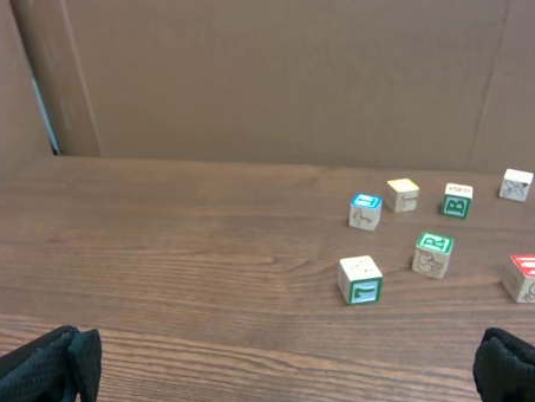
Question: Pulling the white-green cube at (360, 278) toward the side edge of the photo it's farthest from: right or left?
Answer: Left.

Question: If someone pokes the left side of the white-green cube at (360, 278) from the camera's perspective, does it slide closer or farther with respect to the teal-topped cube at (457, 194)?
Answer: Closer.

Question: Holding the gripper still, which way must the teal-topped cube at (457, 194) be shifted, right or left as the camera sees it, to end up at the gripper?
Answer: Left.

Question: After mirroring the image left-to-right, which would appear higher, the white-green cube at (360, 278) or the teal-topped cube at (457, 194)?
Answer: The teal-topped cube.

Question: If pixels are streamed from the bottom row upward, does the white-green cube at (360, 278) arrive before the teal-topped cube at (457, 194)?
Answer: Yes.

